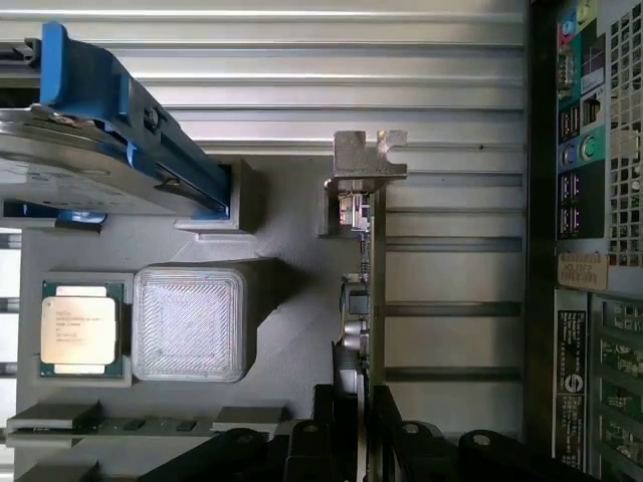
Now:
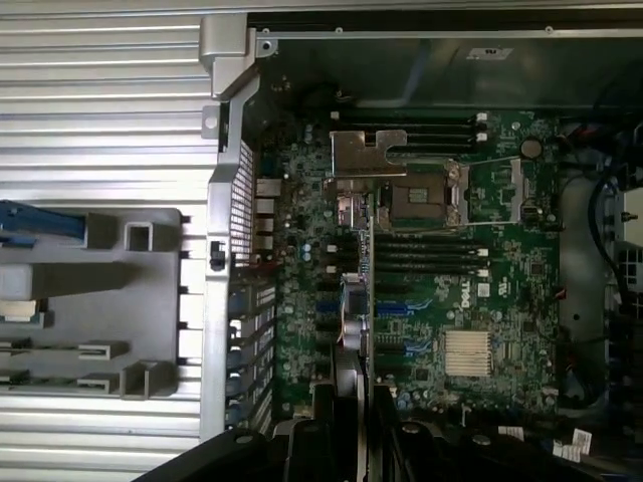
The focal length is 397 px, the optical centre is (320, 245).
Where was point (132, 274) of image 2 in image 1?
[297, 280]
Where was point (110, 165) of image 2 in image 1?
[245, 78]
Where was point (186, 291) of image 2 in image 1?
[397, 311]
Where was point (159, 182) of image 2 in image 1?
[340, 110]
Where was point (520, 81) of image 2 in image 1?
out of view
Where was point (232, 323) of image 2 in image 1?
out of view
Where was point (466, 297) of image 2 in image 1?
out of view
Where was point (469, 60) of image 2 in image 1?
out of view
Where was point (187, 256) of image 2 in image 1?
[397, 246]
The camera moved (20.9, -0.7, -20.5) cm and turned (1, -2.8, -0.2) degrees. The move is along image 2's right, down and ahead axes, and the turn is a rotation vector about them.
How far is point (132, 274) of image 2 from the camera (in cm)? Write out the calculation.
Match in image 1: (297, 280)
Lens distortion: small
Without the rotation = (297, 280) rotated by (-1, 2.8, 0.2) degrees = (316, 287)
Parallax in x = 316 - 132 = 184 px
Pixels from centre = 316 - 320 = -4 px
Depth = (focal length · move right - pixels from centre · move ahead) / parallax = (397 · 20.9 - (-4) · (-20.5)) / 184 = (8297.3 - 82) / 184 = 8215.3 / 184 = 44.6 cm
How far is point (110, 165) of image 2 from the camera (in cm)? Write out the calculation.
Match in image 1: (245, 78)
Lens distortion: small
Without the rotation = (245, 78) rotated by (-1, 2.8, 0.2) degrees = (266, 87)
Parallax in x = 266 - 110 = 156 px
Pixels from centre = 266 - 320 = -54 px
Depth = (focal length · move right - pixels from centre · move ahead) / parallax = (397 · 20.9 - (-54) · (-20.5)) / 156 = (8297.3 - 1107) / 156 = 7190.3 / 156 = 46.1 cm
